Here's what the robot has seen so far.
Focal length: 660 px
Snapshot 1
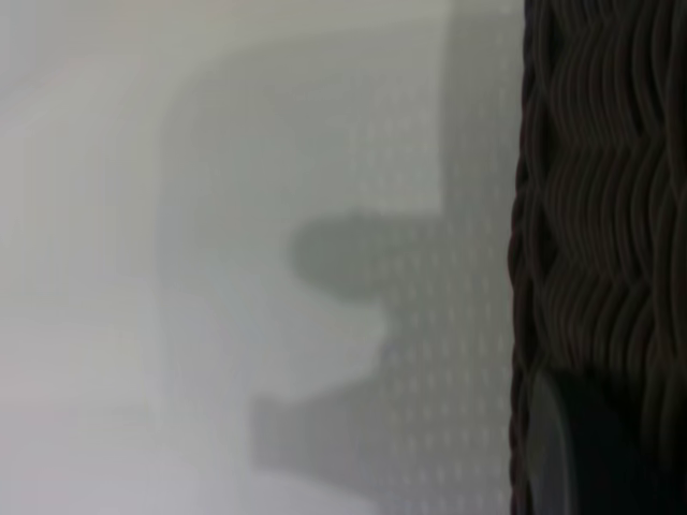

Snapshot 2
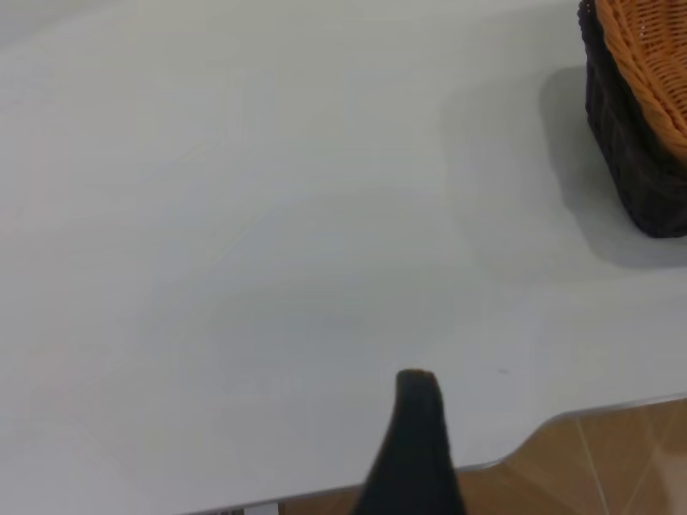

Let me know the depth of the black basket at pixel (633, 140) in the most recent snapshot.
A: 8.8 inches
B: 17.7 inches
B
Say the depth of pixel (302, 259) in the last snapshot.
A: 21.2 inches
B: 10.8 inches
A
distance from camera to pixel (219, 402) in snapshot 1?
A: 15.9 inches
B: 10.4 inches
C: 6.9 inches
B
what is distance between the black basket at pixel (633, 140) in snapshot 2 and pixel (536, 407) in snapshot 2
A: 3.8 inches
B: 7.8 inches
B
